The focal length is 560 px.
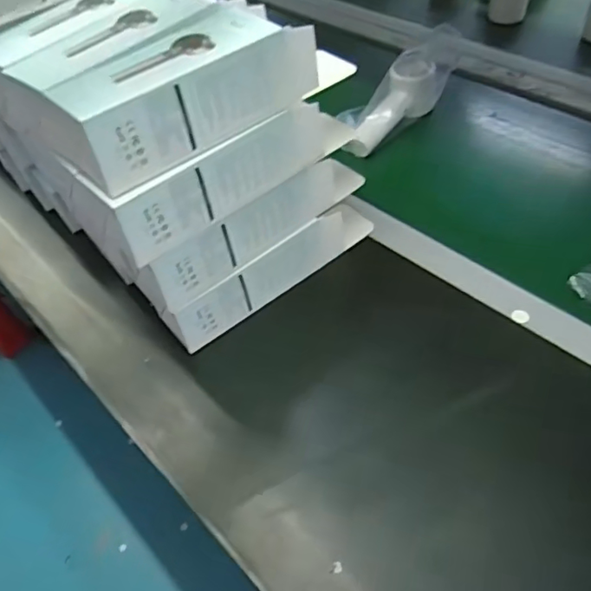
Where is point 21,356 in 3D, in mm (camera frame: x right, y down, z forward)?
(-710, 158, 1455)

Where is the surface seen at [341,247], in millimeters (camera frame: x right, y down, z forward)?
(48, -50, 580)

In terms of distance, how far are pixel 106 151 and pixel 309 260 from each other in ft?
0.807

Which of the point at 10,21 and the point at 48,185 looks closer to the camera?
the point at 10,21

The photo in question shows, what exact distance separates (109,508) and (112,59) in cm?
104.0

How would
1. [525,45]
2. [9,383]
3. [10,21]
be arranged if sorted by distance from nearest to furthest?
[10,21], [525,45], [9,383]

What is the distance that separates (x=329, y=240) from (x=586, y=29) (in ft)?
1.979

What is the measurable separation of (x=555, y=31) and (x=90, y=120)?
807 millimetres

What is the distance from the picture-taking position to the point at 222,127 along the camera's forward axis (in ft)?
1.348

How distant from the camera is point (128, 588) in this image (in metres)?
1.077

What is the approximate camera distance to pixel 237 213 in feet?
1.517

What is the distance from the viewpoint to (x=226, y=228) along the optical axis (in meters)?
0.463

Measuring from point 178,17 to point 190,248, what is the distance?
0.579 feet

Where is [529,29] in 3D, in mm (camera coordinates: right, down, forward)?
(376, -427, 901)

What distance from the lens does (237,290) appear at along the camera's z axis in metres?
0.507

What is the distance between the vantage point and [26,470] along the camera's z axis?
1296 millimetres

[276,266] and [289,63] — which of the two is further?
[276,266]

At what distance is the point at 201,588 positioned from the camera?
1.033m

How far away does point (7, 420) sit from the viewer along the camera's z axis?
1.381 m

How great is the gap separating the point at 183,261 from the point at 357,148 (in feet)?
1.068

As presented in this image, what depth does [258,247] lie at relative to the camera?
1.637 ft

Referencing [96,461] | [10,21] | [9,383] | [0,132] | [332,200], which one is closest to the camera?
[10,21]
